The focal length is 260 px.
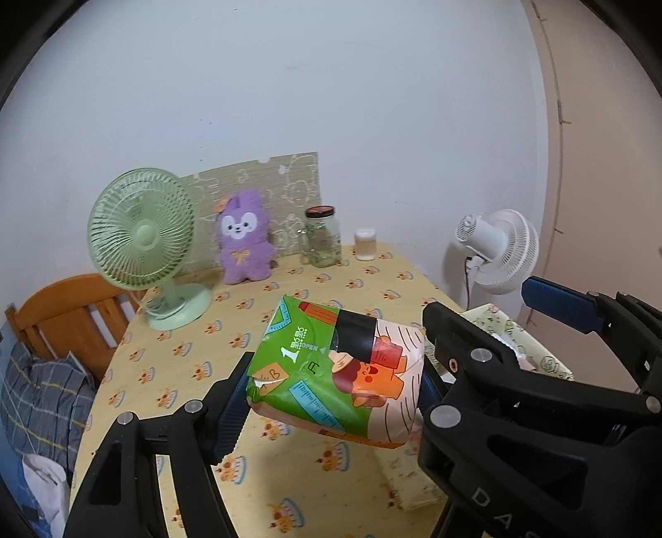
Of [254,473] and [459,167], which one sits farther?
[459,167]

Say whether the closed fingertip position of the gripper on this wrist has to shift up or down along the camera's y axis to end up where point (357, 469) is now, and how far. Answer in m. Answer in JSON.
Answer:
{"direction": "down", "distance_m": 0.153}

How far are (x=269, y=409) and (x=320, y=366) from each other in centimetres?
2.7

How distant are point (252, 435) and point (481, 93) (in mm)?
1114

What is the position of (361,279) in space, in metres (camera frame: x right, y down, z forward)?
(0.061, -0.023, 0.559)

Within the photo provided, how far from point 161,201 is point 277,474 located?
0.428 metres

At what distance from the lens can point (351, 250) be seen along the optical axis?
706 mm

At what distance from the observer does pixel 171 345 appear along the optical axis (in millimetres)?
404

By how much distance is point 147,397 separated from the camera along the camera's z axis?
29.5 centimetres

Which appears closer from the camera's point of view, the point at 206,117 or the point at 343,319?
the point at 343,319

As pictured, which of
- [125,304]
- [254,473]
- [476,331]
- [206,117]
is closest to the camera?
[476,331]

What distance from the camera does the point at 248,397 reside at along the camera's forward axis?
0.090 metres

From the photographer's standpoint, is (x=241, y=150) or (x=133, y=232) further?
(x=241, y=150)

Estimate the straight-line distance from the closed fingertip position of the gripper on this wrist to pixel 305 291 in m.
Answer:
0.407

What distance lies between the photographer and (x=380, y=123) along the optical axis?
0.589 m

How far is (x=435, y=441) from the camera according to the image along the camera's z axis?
0.047 m

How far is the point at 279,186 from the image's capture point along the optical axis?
0.612 m

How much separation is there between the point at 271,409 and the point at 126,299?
31.51 inches

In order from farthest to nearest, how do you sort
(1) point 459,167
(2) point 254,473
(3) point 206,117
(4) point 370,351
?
1. (1) point 459,167
2. (3) point 206,117
3. (2) point 254,473
4. (4) point 370,351

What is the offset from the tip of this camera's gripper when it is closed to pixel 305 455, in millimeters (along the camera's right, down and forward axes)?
(-30, 146, 105)

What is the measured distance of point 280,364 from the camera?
9.6cm

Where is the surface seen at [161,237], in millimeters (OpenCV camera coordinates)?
(-289, -87, 351)

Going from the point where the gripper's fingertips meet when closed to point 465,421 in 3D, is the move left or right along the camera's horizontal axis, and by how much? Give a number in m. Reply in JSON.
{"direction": "right", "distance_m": 0.029}

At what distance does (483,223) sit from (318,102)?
561 millimetres

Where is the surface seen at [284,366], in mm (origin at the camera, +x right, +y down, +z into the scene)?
(-19, 30, 95)

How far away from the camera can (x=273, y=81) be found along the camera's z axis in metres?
0.467

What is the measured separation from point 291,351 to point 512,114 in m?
1.151
